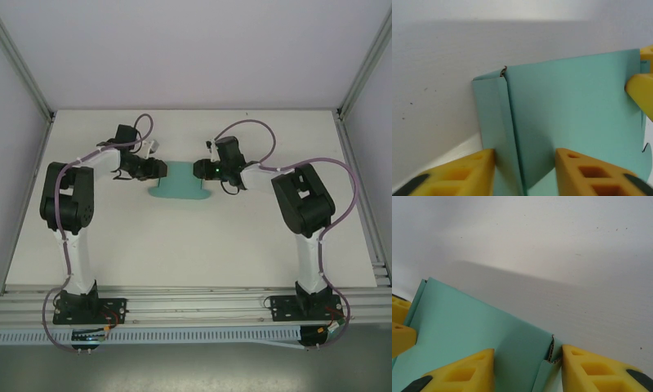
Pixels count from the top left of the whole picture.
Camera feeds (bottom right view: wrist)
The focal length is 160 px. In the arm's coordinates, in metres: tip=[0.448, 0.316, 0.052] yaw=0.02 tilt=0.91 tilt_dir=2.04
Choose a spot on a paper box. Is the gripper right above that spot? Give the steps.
Paper box: at (474, 331)
Going straight down, the gripper lands at: (524, 354)
Offset right in the picture ≈ -0.038 m
Offset up in the picture ≈ 0.015 m
Picture right, in the arm's axes = (cos(yaw), sin(yaw)) = (cos(0.02), sin(0.02)) = (1.000, 0.020)
Picture up, in the arm's axes = (-sin(yaw), cos(yaw)) = (-0.020, 1.000)
Move = offset right × picture right + offset up × picture up = -0.038 × (1.000, 0.020) + 0.015 × (-0.020, 1.000) = (-0.038, 0.014) m
Goal = tip + move = (0.448, 0.316) + (-0.038, 0.014) = (0.410, 0.330) m
Length of the move = √((-0.038)² + 0.014²) = 0.040 m
Lined up (within 0.02 m)? 0.040 ≥ 0.02, so no
